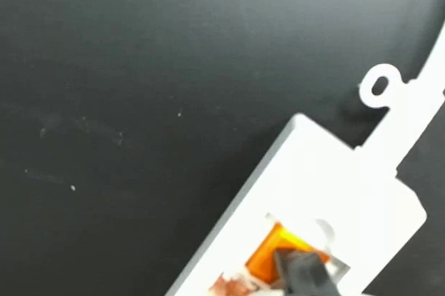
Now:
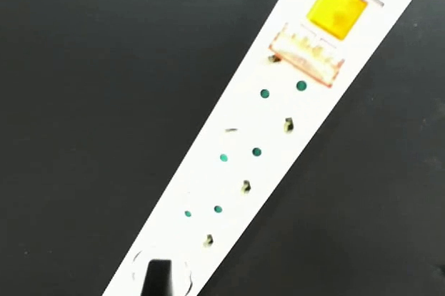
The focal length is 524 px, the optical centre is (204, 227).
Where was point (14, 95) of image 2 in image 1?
out of view
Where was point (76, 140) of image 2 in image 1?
out of view
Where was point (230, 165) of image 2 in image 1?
out of view
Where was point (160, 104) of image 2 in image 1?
out of view
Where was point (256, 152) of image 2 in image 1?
out of view
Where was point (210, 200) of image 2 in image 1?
out of view
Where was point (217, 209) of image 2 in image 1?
out of view
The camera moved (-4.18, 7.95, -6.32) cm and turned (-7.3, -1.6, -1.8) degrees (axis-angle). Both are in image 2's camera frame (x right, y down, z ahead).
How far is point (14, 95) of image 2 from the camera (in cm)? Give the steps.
Same point in image 1: out of view, so can't triangulate
Depth ≈ 33.5 cm
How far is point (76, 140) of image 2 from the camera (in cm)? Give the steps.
Same point in image 1: out of view, so can't triangulate
Depth ≈ 34.0 cm
